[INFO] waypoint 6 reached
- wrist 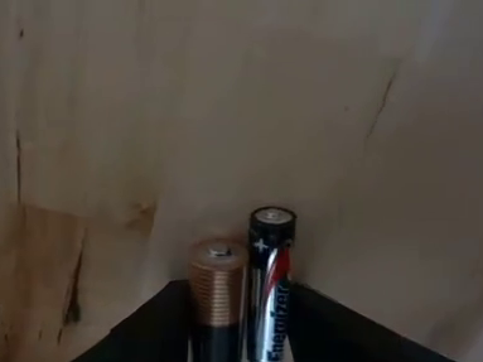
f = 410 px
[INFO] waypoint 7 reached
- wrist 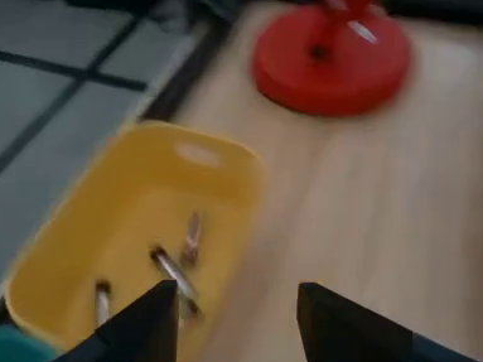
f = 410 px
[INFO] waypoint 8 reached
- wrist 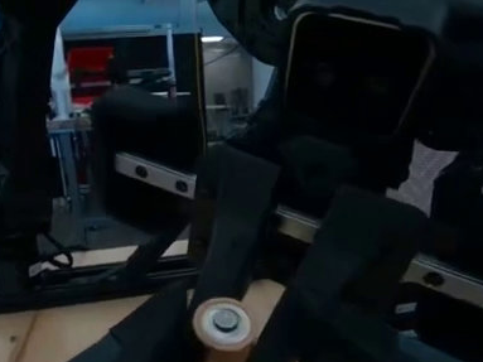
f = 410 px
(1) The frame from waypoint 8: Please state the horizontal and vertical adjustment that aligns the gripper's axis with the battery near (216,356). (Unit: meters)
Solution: Left 0.006 meters / down 0.001 meters.
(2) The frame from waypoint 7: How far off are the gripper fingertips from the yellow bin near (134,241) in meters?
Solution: About 0.182 meters.
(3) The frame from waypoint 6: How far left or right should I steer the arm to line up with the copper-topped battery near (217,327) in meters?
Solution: Left 0.006 meters.
